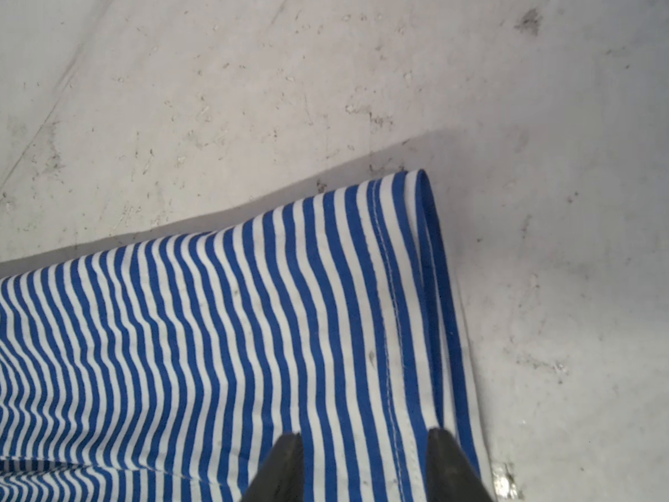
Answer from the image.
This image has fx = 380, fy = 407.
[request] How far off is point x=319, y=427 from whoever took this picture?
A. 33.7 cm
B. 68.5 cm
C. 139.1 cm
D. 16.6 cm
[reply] D
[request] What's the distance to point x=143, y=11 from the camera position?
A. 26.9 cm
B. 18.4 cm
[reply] B
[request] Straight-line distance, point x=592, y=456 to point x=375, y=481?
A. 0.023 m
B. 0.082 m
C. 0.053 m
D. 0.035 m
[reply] B
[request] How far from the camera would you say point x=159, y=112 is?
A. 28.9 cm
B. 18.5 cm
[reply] B
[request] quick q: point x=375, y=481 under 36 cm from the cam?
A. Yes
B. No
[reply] A
